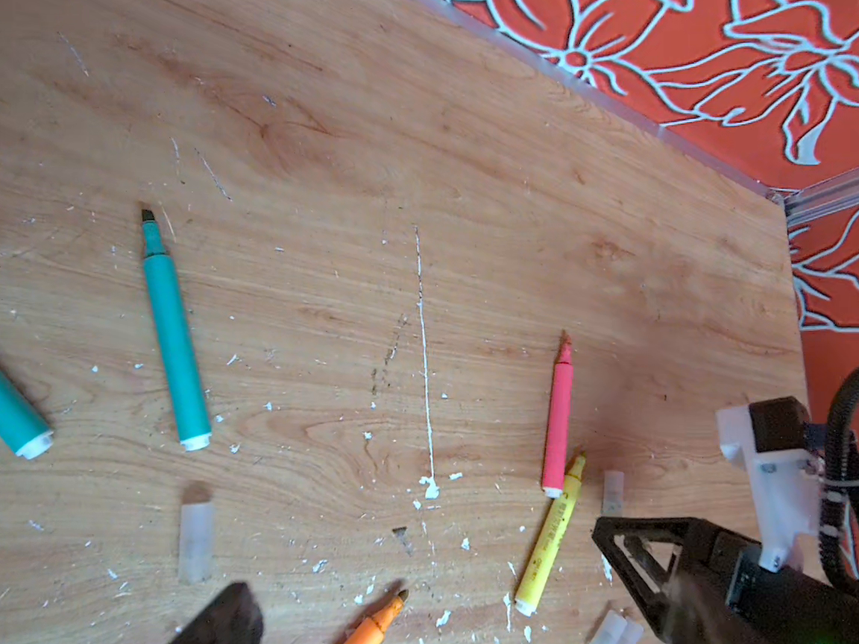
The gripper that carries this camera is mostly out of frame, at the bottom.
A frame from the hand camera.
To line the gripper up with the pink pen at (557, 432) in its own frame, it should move 83 mm right and 165 mm down.
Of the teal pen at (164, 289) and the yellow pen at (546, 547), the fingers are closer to the teal pen.
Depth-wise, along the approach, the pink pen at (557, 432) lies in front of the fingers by 257 mm.
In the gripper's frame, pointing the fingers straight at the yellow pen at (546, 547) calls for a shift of 70 mm right and 219 mm down.
